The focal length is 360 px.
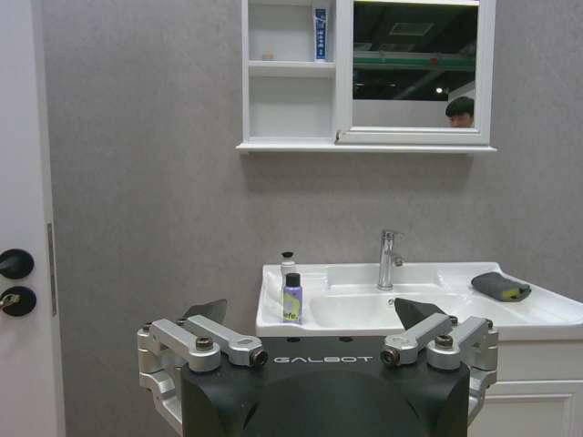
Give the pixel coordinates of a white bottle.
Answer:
(287, 270)

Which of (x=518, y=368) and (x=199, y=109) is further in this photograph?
(x=199, y=109)

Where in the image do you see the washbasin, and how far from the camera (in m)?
(355, 311), 1.080 m

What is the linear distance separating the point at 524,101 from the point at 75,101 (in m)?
1.45

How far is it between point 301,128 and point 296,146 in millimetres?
145

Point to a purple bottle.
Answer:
(291, 297)

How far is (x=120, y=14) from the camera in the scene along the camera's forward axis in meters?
1.08

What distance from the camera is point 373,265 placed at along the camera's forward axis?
1.19 meters

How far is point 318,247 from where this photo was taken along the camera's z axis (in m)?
1.19

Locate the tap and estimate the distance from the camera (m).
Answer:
(389, 259), 1.120 m

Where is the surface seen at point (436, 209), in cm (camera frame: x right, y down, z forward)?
(48.7, -4.4, 120.6)

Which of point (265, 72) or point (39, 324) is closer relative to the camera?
point (39, 324)

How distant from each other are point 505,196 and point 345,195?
55.4 cm

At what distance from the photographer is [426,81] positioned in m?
1.08

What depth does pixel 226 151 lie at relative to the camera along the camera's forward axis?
45.07 inches

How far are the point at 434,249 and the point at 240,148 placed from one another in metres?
0.73

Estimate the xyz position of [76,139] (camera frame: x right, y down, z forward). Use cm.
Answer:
(-67.5, -26.1, 111.4)

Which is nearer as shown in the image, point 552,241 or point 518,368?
point 518,368

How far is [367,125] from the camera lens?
1.09 m

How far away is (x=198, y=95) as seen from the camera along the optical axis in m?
1.12

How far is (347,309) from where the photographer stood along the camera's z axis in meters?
1.08

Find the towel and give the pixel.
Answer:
(499, 286)
